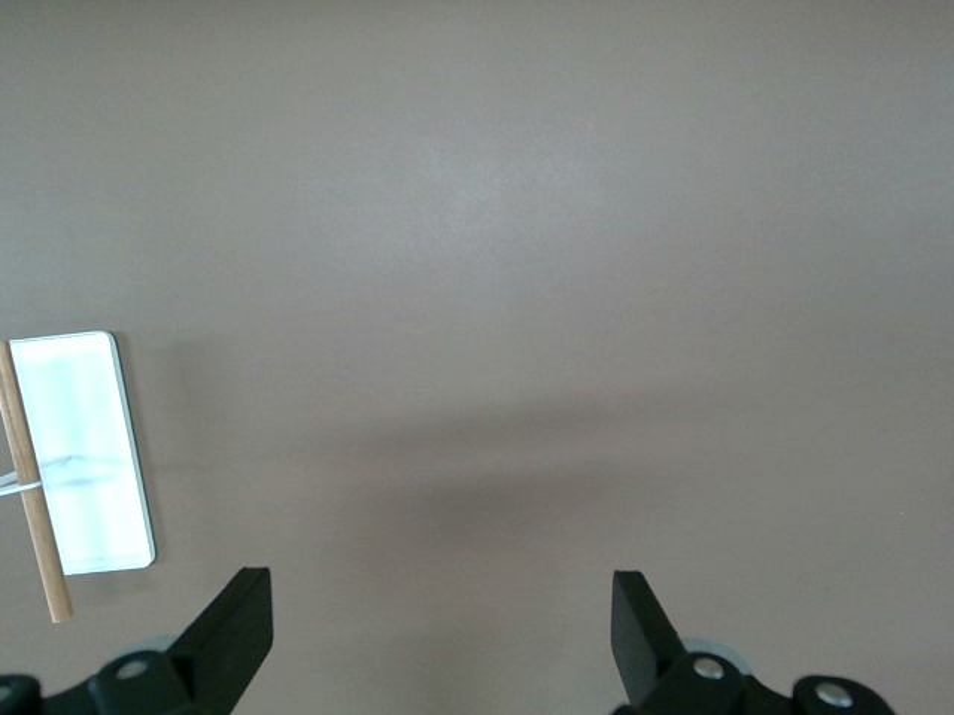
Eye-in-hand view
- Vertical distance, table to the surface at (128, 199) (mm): 0
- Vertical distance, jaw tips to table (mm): 391
